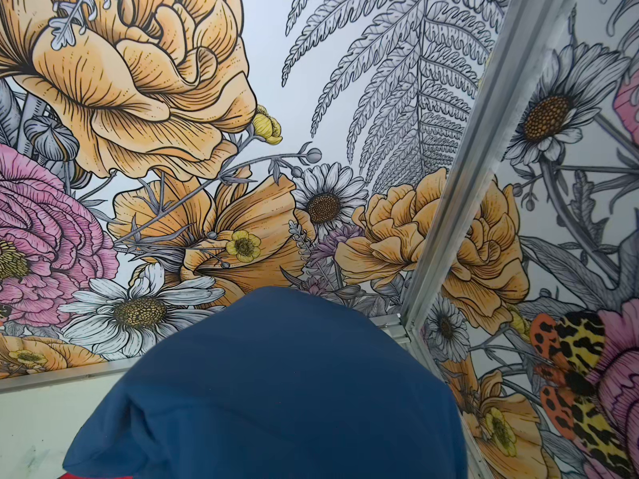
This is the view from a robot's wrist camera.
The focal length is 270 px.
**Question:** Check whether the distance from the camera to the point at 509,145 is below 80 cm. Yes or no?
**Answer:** Yes

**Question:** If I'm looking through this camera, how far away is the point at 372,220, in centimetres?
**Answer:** Roughly 46.8 cm from the viewpoint.

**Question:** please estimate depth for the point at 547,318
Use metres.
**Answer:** About 0.356 m from the camera.

